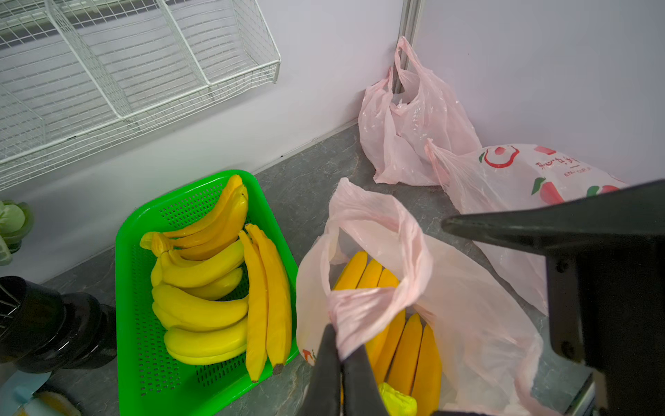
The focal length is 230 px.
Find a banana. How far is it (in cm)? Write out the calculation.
Pixel: (195, 276)
Opposite edges: (162, 273), (243, 259)
Span in the image = √((243 - 162)² + (273 - 259)²) = 82 px
Real span ≈ 13.3 cm
Distance = focal length × real span / span in the image = 230 × 13.3 / 82 = 37.3 cm
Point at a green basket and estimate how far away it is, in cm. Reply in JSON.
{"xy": [162, 386], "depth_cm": 34.0}
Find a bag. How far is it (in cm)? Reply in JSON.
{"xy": [426, 117], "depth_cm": 64.0}
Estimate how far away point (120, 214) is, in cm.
51.9
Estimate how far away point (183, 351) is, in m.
0.332
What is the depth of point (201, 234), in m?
0.490
